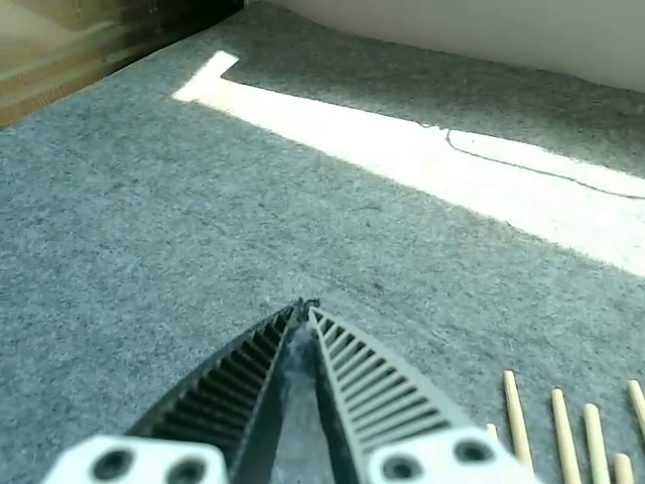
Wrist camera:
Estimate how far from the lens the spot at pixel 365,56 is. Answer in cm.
44.4 centimeters
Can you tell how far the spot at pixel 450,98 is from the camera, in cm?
38.4 centimeters
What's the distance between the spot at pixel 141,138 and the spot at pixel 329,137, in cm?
14.8 centimeters
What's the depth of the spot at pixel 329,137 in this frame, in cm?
35.1 centimeters
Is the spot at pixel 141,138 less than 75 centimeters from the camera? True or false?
true
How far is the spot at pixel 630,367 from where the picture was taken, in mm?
208 millimeters
